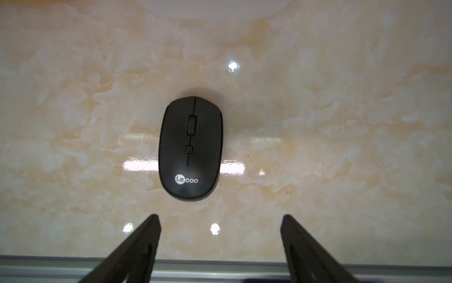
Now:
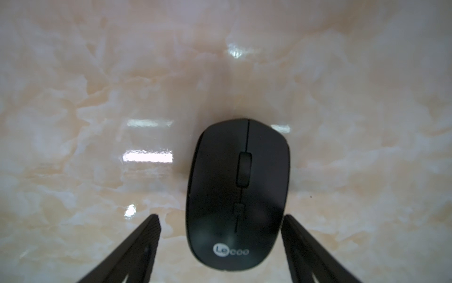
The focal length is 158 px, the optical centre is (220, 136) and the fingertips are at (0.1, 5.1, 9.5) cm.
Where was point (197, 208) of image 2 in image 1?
[164, 152]
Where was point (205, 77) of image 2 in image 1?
[171, 73]
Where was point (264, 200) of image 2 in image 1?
[206, 145]
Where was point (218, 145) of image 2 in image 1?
[177, 111]
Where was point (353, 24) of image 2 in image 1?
[255, 41]
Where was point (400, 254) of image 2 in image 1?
[323, 204]
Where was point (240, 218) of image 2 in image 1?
[190, 155]
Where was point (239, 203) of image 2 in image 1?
[189, 145]
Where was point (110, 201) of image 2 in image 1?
[110, 160]
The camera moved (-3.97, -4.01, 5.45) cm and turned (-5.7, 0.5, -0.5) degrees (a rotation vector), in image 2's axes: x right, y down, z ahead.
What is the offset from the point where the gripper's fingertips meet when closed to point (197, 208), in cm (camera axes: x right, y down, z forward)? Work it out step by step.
In image 1: (164, 152)
Lens distortion: small
Without the rotation = (164, 152) rotated by (5.7, -0.5, 0.5) degrees = (163, 136)
Shift in y = 136 − 208 = -72 px
Pixels from centre = 136 − 136 = 0 px
Depth = (focal length × move down − pixels from centre × move ahead) / shift = (158 × (-4.01) − 0 × 5.45) / (-72) = (-633.58 − 0) / (-72) = -633.58 / (-72) = 8.8 cm
Right of the camera ≈ -1.3 cm
Down from the camera ≈ 3.8 cm
Offset = (right, down, depth) − fingertips = (-1.3, 3.8, 8.8) − (0.1, 5.1, 9.5) = (-1.4, -1.3, -0.7) cm
Would closing now pinch that exact spot? maybe
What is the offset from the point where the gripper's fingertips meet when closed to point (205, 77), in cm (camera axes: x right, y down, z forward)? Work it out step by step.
In image 1: (171, 73)
Lens distortion: small
Without the rotation = (171, 73) rotated by (5.7, -0.5, 0.5) degrees = (168, 53)
Shift in x = 168 − 205 = -37 px
Pixels from centre = 168 − 220 = -52 px
Depth = (focal length × move right − pixels from centre × move ahead) / shift = (158 × (-3.97) − (-52) × 5.45) / (-37) = (-627.26 − (-283.4)) / (-37) = -343.86 / (-37) = 9.3 cm
Right of the camera ≈ -0.9 cm
Down from the camera ≈ -3.2 cm
Offset = (right, down, depth) − fingertips = (-0.9, -3.2, 9.3) − (0.1, 5.1, 9.5) = (-1.0, -8.3, -0.2) cm
Would closing now pinch that exact spot? no
